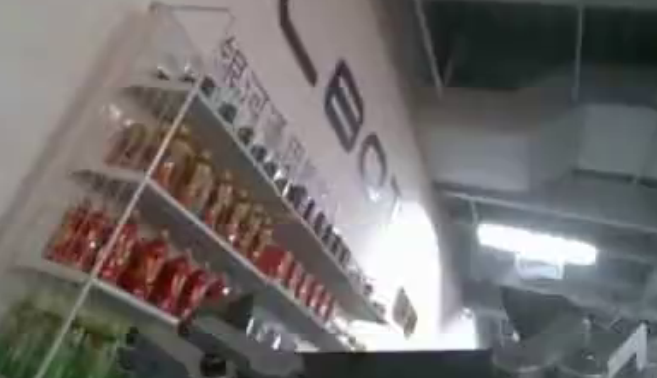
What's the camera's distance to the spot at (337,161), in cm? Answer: 369.5 cm.
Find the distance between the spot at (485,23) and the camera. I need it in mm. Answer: The depth is 4698 mm.
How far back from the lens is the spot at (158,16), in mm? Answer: Somewhere near 1956 mm.
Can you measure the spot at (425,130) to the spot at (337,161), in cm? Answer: My estimate is 149.0 cm.
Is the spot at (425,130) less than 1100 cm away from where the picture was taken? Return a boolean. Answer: true
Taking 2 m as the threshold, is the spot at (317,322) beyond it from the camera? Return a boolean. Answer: true
